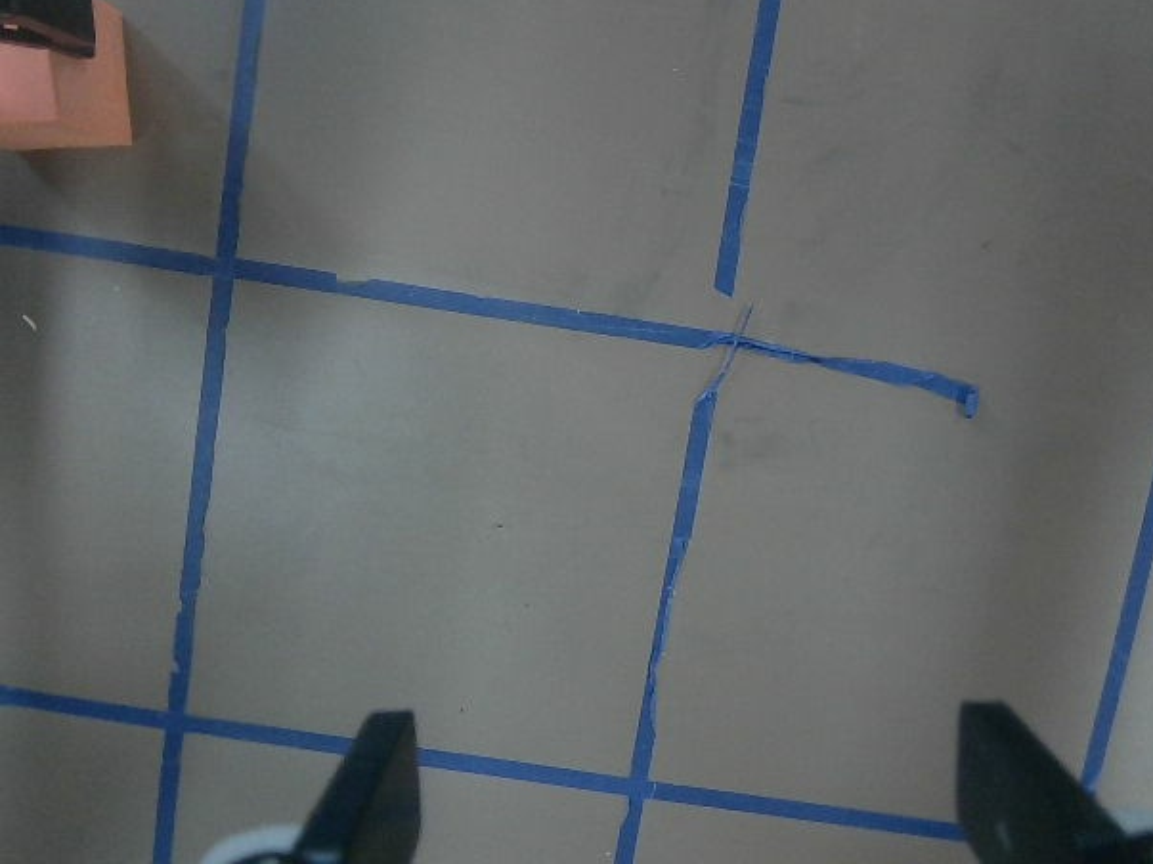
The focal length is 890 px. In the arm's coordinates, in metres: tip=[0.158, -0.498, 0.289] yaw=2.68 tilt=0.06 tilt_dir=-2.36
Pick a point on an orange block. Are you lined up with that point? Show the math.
Orange block: at (62, 100)
Where the gripper would land: (634, 494)
Gap right in the image ≈ -0.234 m
Gap up in the image ≈ 0.180 m
Image right, in the arm's axes = (cos(yaw), sin(yaw)) = (cos(2.68), sin(2.68)) = (-0.895, 0.445)
Image up, in the arm's axes = (-sin(yaw), cos(yaw)) = (-0.445, -0.895)
Move = gap right × image right + gap up × image up = -0.234 × (-0.895, 0.445) + 0.180 × (-0.445, -0.895) = (0.129, -0.265) m
Target = tip + move = (0.158, -0.498) + (0.129, -0.265) = (0.287, -0.763) m
Length of the move = √(0.129² + (-0.265)²) = 0.295 m
Lined up (within 0.02 m)? 0.295 ≥ 0.02, so no
